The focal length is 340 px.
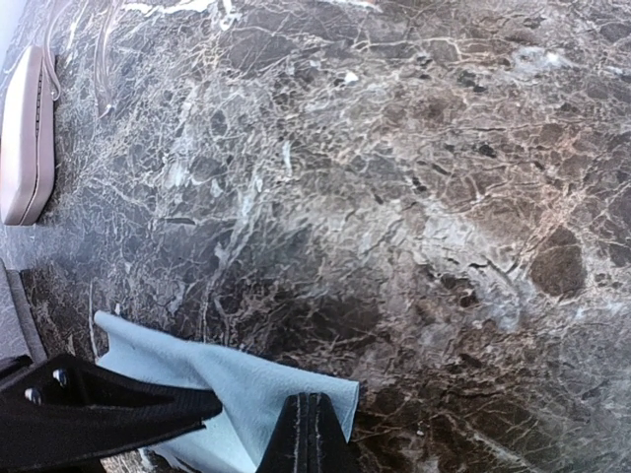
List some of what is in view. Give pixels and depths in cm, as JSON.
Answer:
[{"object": "light blue cloth", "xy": [228, 389], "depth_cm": 10.9}]

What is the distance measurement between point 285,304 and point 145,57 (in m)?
0.14

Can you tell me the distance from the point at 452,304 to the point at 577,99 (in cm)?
6.6

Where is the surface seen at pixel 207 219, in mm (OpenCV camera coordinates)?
(-36, -6, 119)

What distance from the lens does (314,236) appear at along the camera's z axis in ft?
0.33

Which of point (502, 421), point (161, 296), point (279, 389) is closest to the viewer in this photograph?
point (502, 421)

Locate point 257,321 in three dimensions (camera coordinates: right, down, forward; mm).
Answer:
(-16, 28, 108)

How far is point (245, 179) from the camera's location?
0.11m

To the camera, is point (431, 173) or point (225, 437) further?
point (225, 437)

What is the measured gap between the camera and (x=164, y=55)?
0.14 metres

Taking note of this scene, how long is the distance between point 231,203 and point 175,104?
0.06 m

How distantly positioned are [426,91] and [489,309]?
2.40 inches

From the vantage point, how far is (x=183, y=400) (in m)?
0.10

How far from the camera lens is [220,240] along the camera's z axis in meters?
0.12

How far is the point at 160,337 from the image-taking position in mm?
128

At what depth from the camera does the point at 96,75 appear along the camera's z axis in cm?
17.4

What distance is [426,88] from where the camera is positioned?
84mm
